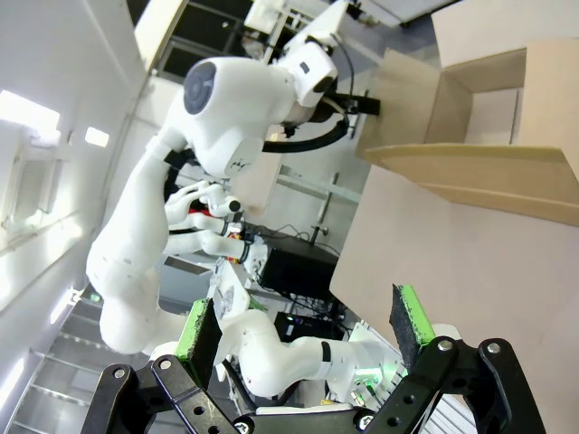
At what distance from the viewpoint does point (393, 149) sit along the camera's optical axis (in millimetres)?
448

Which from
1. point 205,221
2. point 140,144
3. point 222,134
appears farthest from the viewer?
point 140,144

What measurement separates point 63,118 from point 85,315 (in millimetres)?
2831

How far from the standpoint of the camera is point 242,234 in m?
2.337

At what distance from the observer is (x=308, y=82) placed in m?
0.418

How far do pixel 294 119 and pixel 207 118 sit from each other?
0.138 meters

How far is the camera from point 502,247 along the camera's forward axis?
47.4 cm

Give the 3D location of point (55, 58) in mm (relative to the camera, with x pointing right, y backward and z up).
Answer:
(-1727, -1764, 1240)

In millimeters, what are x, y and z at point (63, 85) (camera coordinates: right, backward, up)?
(-1851, -2078, 1155)

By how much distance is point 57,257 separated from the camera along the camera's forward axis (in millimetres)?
3133

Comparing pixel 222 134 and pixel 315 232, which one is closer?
pixel 222 134

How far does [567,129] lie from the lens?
30.2cm

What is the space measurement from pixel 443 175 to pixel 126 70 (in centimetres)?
438.7

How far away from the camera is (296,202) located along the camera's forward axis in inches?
134.31

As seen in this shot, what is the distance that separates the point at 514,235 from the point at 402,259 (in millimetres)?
280

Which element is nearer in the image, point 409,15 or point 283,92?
point 283,92

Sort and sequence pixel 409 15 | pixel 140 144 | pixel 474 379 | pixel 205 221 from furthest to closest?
1. pixel 140 144
2. pixel 409 15
3. pixel 205 221
4. pixel 474 379

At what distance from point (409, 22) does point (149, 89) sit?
4216mm

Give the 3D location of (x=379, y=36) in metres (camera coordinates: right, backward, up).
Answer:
(0.897, -2.842, 1.899)

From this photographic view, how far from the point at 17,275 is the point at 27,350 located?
3.389 ft

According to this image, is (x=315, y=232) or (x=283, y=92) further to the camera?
(x=315, y=232)

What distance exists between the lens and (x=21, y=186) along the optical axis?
1.895 meters

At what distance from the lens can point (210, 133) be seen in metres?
0.399
